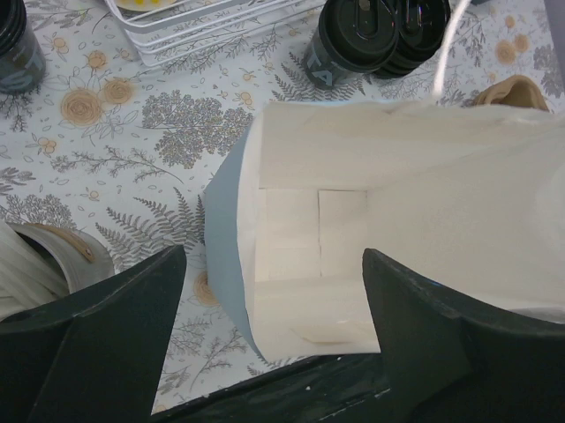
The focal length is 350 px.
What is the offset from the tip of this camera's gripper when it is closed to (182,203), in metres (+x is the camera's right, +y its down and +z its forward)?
(-0.103, -0.031, 0.237)

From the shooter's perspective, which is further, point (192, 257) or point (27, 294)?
point (192, 257)

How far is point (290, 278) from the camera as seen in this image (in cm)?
41.6

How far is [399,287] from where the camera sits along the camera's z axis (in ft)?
0.35

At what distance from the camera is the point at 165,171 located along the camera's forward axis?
15.07 inches

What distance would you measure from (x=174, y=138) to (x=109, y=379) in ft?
1.10

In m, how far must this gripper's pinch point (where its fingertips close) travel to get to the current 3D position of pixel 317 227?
0.29

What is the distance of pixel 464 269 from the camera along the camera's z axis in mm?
292

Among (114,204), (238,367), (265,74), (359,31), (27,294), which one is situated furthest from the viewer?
(265,74)

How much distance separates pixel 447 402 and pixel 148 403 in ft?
0.29

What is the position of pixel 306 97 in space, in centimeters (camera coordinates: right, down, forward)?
(3.9, -14.8, 43.7)

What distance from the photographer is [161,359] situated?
0.12 meters

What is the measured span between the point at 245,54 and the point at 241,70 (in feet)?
0.07

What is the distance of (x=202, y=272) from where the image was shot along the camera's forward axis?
0.39m

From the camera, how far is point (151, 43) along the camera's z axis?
29.9 cm

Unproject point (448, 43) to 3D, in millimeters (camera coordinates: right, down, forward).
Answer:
(255, -254, 507)

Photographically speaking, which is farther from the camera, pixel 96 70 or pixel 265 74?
pixel 265 74

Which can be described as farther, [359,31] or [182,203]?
[182,203]

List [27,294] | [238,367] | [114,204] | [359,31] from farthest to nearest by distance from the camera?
[238,367] → [114,204] → [359,31] → [27,294]

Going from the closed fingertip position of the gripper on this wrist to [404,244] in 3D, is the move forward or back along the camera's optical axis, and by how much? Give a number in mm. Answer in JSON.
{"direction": "forward", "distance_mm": 225}

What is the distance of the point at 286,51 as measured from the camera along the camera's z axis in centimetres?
43.3

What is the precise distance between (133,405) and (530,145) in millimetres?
268

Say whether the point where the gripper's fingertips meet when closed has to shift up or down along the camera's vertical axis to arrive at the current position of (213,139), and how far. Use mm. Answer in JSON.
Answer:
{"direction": "up", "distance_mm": 105}

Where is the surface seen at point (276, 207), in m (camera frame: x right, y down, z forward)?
(0.001, -0.009, 0.417)

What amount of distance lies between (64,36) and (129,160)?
0.479 feet

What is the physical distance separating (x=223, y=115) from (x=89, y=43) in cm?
15.9

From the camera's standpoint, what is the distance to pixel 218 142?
1.318ft
